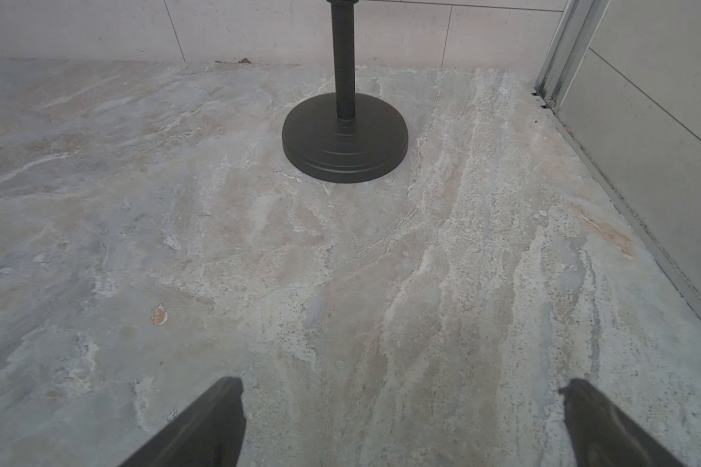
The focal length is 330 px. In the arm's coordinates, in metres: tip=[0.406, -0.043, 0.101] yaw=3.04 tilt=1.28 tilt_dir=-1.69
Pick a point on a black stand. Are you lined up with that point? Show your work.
Black stand: pixel (346, 137)
Going straight down, the gripper lands at: (386, 464)
Error right in the image ~ -0.045 m
Error up in the image ~ 0.217 m
Image right, in the arm's axes = (cos(yaw), sin(yaw)) = (cos(3.04), sin(3.04)) = (-0.995, 0.101)
Image up, in the arm's axes = (-sin(yaw), cos(yaw)) = (-0.101, -0.995)
Move = error right * image right + error up * image up = -0.045 * (-0.995, 0.101) + 0.217 * (-0.101, -0.995) = (0.023, -0.220) m
Goal = tip + move = (0.406, -0.043) + (0.023, -0.220) = (0.429, -0.263) m
Distance to move = sqrt(0.023**2 + (-0.220)**2) = 0.221 m
Lined up (within 0.02 m)? 0.221 >= 0.02, so no
